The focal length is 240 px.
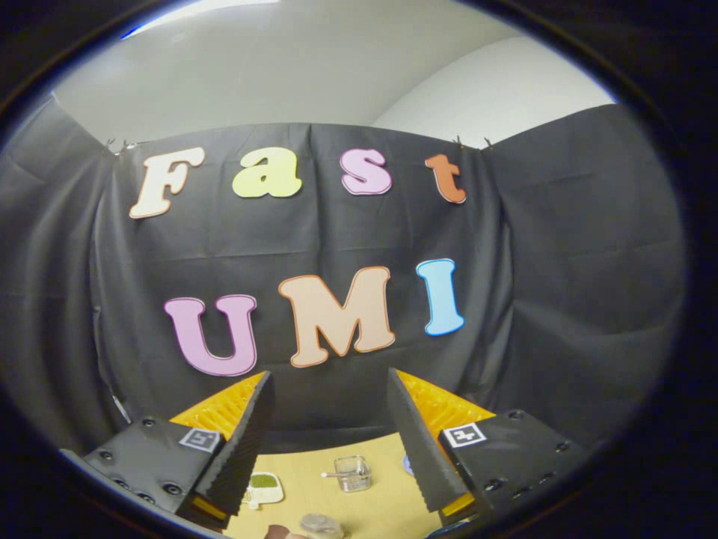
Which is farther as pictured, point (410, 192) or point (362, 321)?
point (410, 192)

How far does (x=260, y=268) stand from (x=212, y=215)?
0.25 meters

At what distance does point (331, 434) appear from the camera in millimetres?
639

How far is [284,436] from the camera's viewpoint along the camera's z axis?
587mm

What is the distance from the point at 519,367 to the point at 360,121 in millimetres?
2888

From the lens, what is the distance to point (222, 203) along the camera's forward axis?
2.203 ft

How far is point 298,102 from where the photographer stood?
1805mm

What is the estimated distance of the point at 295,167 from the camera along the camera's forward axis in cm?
78.3

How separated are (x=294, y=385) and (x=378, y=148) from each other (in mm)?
1076

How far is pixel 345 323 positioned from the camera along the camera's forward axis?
72.8 centimetres

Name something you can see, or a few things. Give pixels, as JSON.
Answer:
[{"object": "clear square cup", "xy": [353, 473]}, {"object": "table", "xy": [374, 505]}]

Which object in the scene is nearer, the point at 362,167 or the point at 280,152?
the point at 280,152

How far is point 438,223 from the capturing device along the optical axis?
3.126ft

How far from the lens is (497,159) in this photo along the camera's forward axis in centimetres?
111.5

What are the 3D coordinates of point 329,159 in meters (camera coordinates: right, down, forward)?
(-0.101, -0.473, 0.834)

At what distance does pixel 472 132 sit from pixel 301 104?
5.353 feet

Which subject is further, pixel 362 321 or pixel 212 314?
pixel 362 321

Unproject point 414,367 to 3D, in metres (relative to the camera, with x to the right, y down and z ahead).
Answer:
(0.203, 0.393, 0.787)
